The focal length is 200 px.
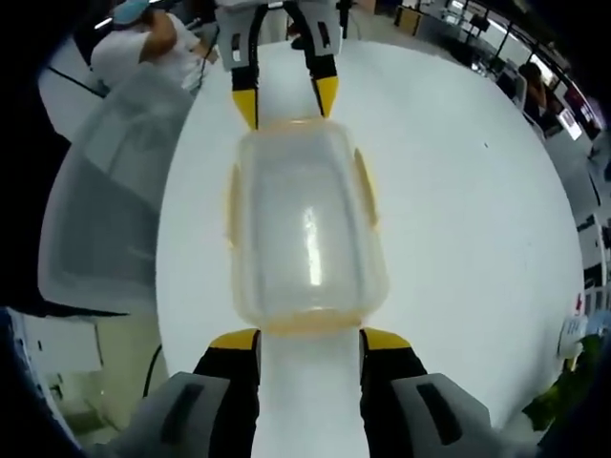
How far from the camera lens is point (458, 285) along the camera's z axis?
0.630 feet

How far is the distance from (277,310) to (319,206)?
0.121 meters

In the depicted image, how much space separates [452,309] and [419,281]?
0.206ft

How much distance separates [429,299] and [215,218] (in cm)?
26.6

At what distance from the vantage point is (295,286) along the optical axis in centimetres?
20.0

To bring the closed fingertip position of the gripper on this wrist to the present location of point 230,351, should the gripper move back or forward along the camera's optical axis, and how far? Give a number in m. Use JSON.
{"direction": "back", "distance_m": 0.050}

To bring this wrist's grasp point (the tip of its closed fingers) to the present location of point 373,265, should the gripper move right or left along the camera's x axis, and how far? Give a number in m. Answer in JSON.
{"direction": "right", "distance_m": 0.057}

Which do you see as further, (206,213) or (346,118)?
(346,118)

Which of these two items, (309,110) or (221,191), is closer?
(221,191)

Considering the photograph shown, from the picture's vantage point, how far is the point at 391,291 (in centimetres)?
19.5

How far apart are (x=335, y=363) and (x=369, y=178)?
0.702 ft

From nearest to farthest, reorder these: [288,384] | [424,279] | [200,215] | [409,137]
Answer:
1. [288,384]
2. [424,279]
3. [200,215]
4. [409,137]

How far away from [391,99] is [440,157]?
0.481 feet

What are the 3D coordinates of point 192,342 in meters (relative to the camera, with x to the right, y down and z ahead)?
(-0.133, 0.124, 0.181)

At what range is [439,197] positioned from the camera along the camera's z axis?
228 millimetres

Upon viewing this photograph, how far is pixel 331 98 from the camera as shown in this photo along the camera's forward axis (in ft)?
0.527

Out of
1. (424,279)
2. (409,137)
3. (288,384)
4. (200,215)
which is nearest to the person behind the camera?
(288,384)

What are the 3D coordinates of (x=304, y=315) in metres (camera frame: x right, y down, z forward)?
(-0.004, 0.081, 0.191)

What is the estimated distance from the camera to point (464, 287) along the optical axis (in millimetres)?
191

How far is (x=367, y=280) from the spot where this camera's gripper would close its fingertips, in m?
0.088

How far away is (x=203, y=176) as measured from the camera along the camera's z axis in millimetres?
244

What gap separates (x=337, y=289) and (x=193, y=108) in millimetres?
419

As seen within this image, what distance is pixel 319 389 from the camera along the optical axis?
16.5 centimetres

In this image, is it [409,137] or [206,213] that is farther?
[409,137]

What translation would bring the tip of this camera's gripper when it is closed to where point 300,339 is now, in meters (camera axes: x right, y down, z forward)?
(-0.020, 0.049, 0.056)

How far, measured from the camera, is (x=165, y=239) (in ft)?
0.718

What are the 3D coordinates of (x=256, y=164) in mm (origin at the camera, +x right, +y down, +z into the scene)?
(-68, -91, 246)
